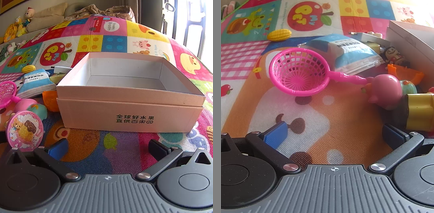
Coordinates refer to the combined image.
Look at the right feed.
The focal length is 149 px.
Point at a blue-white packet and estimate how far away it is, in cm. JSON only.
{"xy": [349, 52], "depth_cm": 22.1}
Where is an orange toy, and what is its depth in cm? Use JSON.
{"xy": [405, 74], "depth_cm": 20.3}
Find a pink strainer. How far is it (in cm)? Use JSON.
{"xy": [299, 72], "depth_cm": 21.7}
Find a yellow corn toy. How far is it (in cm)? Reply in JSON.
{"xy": [279, 35], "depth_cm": 35.1}
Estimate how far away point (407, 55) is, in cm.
24.3
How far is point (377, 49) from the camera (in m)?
0.268
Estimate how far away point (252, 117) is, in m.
0.170
